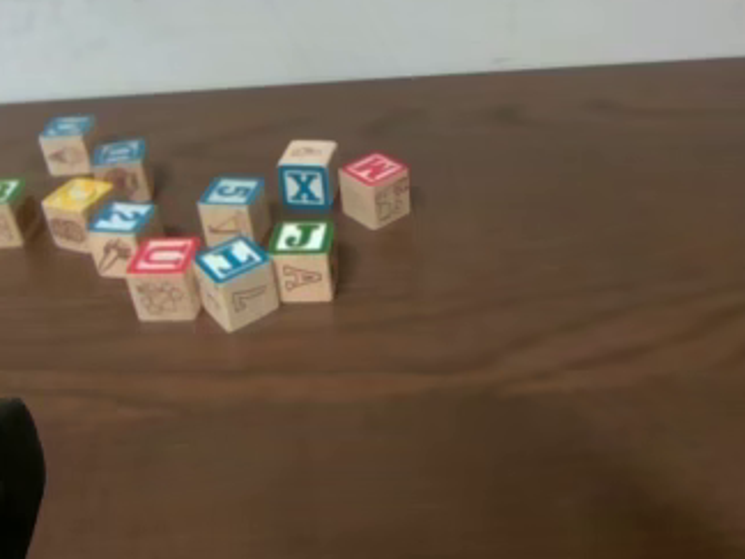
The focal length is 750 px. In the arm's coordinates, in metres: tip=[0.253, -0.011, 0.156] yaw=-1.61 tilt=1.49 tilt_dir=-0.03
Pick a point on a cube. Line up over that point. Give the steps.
Cube: pixel (159, 272)
Spot straight below the gripper: below the picture
Gap right in the picture ~ -0.129 m
Gap up in the picture ~ 0.227 m
Picture right, in the arm's axes = (cos(yaw), sin(yaw)) = (cos(-1.61), sin(-1.61)) = (-0.039, -0.999)
Picture up, in the arm's axes = (-sin(yaw), cos(yaw)) = (0.999, -0.039)
Move = gap right * picture right + gap up * picture up = -0.129 * (-0.039, -0.999) + 0.227 * (0.999, -0.039) = (0.232, 0.120) m
New position = tip + move = (0.253, -0.011) + (0.232, 0.120) = (0.485, 0.109) m
Distance to move = sqrt(0.232**2 + 0.120**2) = 0.261 m
Lined up to begin with (within 0.02 m)? 0.261 >= 0.02, so no
